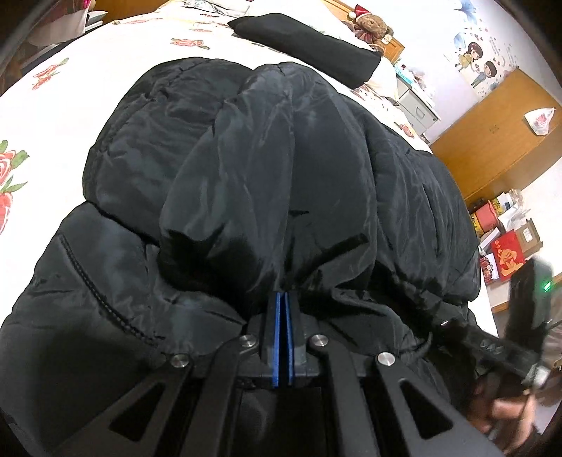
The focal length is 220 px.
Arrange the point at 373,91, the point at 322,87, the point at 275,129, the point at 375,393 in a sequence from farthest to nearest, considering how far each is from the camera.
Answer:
the point at 373,91 → the point at 322,87 → the point at 275,129 → the point at 375,393

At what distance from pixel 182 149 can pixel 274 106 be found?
59 millimetres

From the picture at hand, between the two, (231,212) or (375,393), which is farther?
(231,212)

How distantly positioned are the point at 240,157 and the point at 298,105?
0.217ft

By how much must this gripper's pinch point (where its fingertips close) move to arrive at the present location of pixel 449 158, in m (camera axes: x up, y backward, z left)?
(0.852, -1.367, -1.690)

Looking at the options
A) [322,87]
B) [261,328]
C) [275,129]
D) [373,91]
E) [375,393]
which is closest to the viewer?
[375,393]

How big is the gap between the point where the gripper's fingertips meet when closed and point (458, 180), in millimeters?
2177

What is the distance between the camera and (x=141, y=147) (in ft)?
0.29

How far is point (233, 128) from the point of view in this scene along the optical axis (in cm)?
9.8

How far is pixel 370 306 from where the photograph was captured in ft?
0.39

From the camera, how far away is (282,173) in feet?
0.37

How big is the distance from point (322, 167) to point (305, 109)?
0.05 metres

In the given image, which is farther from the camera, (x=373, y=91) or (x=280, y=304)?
(x=373, y=91)

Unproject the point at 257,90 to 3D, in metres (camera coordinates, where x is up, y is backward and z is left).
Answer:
(0.091, -0.107, 0.012)

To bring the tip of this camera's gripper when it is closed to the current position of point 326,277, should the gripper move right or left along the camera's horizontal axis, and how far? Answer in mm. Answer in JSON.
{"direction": "right", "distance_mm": 26}

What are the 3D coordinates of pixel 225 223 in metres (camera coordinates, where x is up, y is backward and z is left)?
(0.008, -0.092, 0.023)

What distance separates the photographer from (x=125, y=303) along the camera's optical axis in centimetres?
6.9

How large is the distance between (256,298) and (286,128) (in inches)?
3.74

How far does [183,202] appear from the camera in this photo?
3.46 inches

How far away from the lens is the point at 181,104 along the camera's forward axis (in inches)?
4.23

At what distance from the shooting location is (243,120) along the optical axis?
0.331 ft

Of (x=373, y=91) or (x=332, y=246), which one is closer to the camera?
(x=332, y=246)

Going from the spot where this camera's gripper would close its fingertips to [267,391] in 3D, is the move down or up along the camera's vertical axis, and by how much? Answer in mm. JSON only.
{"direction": "down", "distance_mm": 26}

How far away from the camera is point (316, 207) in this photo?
0.403 ft

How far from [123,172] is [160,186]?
0.02 m

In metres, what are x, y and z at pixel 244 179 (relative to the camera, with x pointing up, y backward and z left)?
(0.030, -0.099, 0.015)
